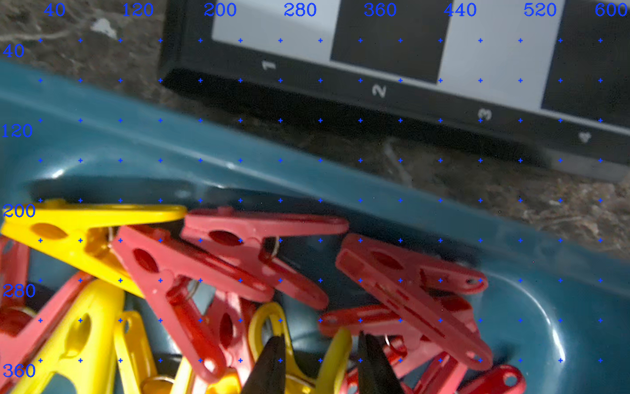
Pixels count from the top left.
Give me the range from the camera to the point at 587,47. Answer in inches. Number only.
3.3
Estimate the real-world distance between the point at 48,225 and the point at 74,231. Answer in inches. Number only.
0.4
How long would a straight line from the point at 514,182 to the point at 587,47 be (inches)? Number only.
1.9
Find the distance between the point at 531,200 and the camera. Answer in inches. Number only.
4.7
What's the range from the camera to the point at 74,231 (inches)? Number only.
4.0
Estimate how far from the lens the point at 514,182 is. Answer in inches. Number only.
4.6
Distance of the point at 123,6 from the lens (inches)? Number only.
4.1
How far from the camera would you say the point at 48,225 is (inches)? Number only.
4.0
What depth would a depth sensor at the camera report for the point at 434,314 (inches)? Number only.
3.8
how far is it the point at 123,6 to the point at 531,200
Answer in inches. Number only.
6.7
